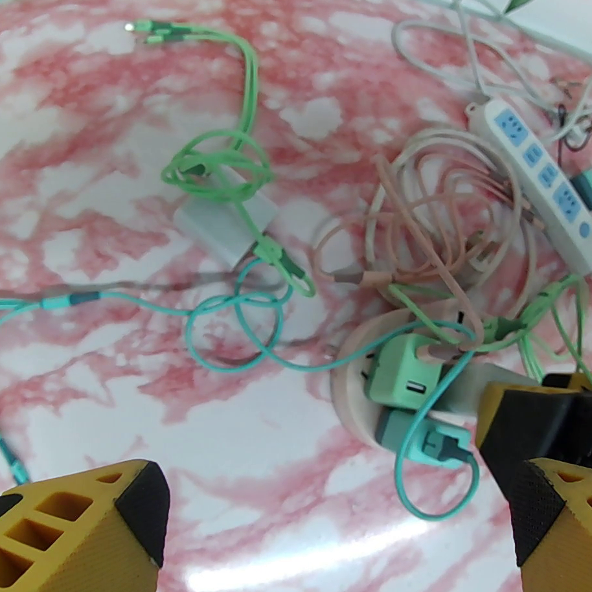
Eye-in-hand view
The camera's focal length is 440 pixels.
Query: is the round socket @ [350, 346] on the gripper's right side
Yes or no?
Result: Yes
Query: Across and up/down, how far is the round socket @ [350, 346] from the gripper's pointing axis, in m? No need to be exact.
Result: Move the gripper 0.02m right and 0.09m down.
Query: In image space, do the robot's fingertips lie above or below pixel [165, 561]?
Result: The robot's fingertips appear above pixel [165, 561] in the 2D image.
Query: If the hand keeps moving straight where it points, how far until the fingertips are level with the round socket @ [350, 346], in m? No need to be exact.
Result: About 0.18m along the axis.
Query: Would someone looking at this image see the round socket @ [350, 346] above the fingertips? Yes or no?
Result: Yes.
